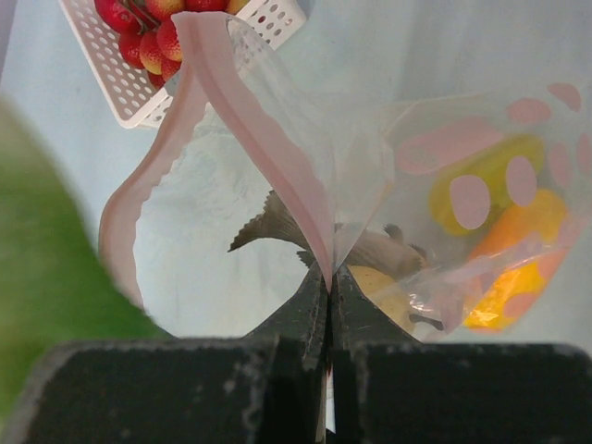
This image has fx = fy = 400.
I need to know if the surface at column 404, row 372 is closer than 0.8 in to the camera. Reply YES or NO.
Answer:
NO.
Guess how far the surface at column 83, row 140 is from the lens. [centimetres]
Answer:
Approximately 55.9 cm.
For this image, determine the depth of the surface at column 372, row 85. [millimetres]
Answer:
Approximately 377 mm.
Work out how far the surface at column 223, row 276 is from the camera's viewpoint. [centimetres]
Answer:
Approximately 45.5 cm.
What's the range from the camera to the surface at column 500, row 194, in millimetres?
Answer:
Approximately 271 mm.
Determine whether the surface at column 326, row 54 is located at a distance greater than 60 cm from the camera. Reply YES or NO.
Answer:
NO.
